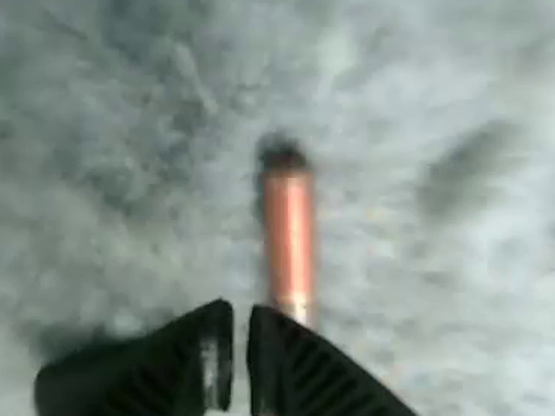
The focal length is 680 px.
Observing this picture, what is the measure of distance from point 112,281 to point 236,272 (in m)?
0.03

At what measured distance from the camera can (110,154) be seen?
0.13m

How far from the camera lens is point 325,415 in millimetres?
101

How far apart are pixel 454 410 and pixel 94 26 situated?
5.19 inches

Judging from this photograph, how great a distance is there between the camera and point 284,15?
111 mm

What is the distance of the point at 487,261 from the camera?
0.15m

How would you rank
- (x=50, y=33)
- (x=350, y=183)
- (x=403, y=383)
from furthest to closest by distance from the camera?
1. (x=403, y=383)
2. (x=350, y=183)
3. (x=50, y=33)

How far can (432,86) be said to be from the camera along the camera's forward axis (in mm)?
120

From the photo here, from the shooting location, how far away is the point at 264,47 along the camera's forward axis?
11.4 centimetres

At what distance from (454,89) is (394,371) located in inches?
3.10

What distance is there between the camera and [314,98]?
121mm

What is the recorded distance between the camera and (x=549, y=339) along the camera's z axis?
16.5cm

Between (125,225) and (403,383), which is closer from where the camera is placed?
(125,225)

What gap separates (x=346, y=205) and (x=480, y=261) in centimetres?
3.5

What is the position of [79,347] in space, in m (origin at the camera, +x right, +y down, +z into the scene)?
(-0.046, 0.032, 0.159)

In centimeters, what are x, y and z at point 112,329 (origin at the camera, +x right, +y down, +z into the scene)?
(-3.7, 2.8, 15.6)

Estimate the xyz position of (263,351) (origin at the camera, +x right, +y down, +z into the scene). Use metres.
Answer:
(-0.002, 0.024, 0.113)

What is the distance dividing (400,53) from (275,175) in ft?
0.10

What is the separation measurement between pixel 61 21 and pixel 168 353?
0.06 m

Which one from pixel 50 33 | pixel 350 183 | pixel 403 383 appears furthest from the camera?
pixel 403 383

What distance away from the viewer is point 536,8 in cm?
11.2

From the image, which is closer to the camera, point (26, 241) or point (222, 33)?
point (222, 33)

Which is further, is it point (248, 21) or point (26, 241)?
point (26, 241)
